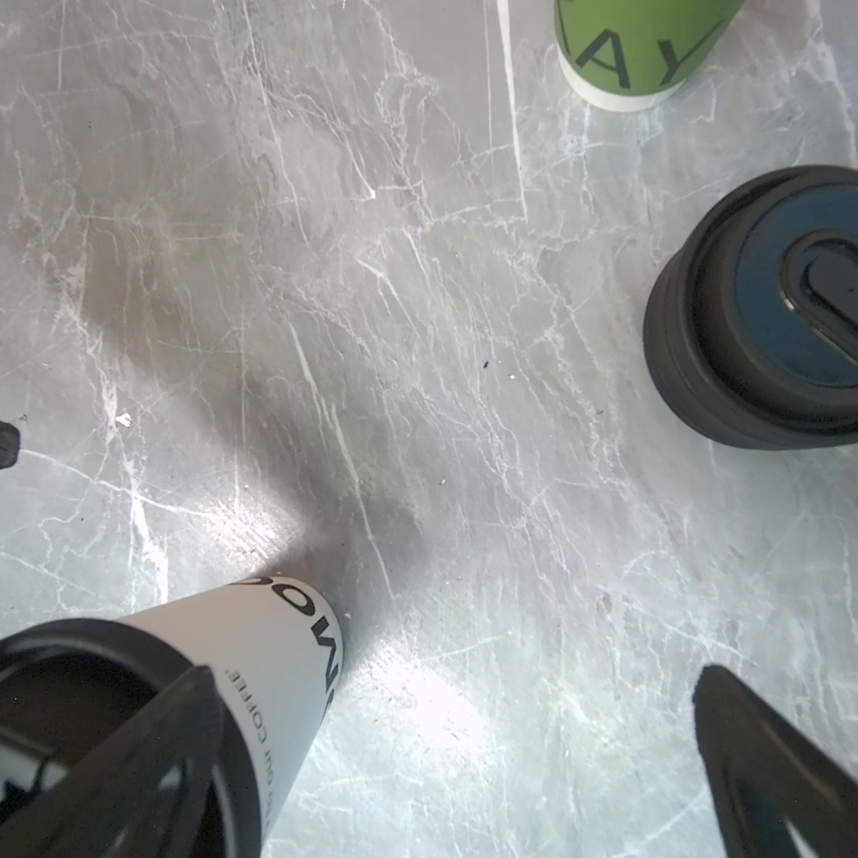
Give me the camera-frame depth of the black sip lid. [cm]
Approx. 14.5 cm.
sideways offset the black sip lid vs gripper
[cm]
Right by 11.0 cm.
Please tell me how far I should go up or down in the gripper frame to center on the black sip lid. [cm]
Up by 4.9 cm.
